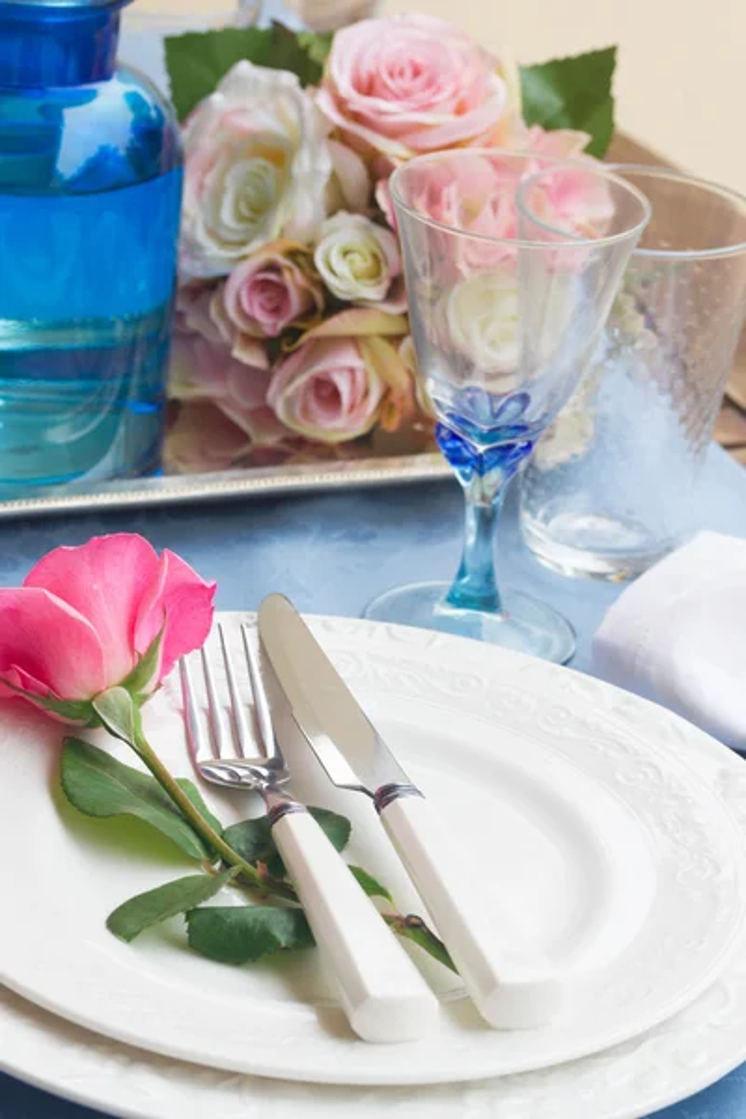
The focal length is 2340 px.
<question>Grasp planning: width of the white rose at [250, 170]? No need to be exact.</question>
<answer>approx. 58 millimetres</answer>
<question>Grasp planning: width of the pink rose bud at [411, 86]? No need to be exact.</question>
<answer>approx. 71 millimetres</answer>
<question>Which one is more in the foreground, the white rose at [250, 170] or the silver fork at [308, 860]?</question>
<answer>the silver fork</answer>
<question>How far away from the viewer does the bouquet of roses at [327, 221] sit? No need to be exact.</question>
<answer>approx. 920 millimetres</answer>
<question>What would a ruler say the clear drinking glass at [504, 344] is, lengthwise? No need to be exact.</question>
<answer>approx. 168 millimetres</answer>
<question>Looking at this photo, what's the depth of the silver knife at [413, 830]? No need to be exact.</question>
<answer>approx. 636 millimetres</answer>
<question>Along its longest axis, how long is the white rose at [250, 170]? No need to be exact.</question>
<answer>approx. 84 millimetres</answer>
